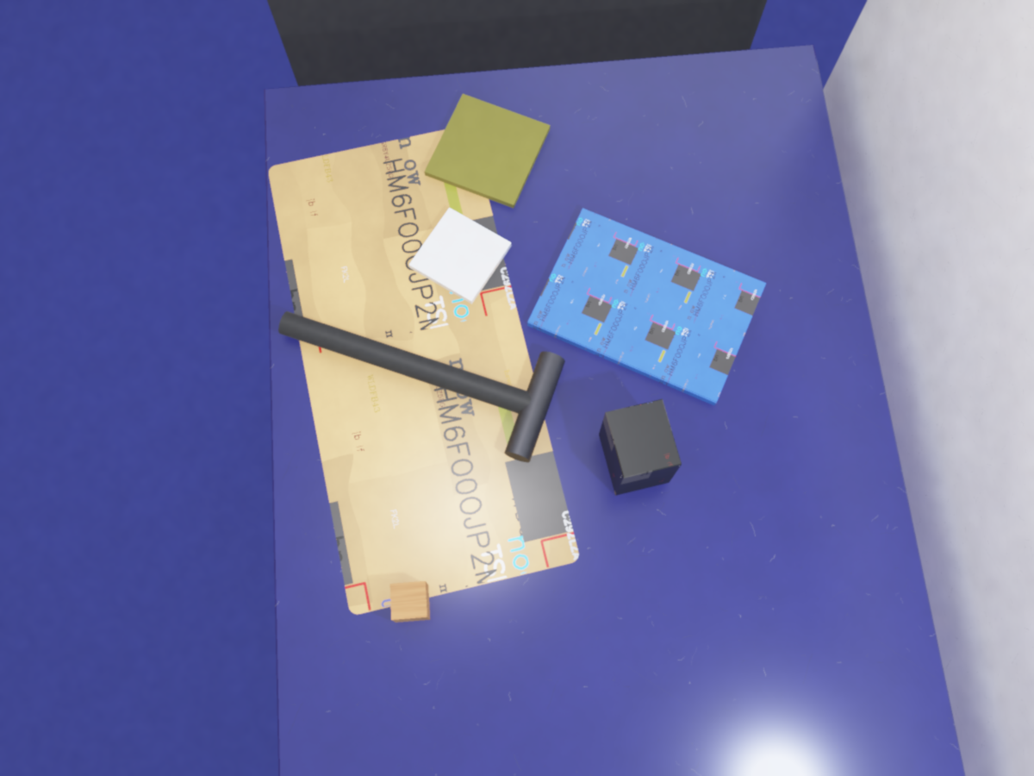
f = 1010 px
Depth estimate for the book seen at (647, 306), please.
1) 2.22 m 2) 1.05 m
2
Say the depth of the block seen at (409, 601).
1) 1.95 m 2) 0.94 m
2
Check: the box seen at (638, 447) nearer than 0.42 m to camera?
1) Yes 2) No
2
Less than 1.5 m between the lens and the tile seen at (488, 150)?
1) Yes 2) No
1
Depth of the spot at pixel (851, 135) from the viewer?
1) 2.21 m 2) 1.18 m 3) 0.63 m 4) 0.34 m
2
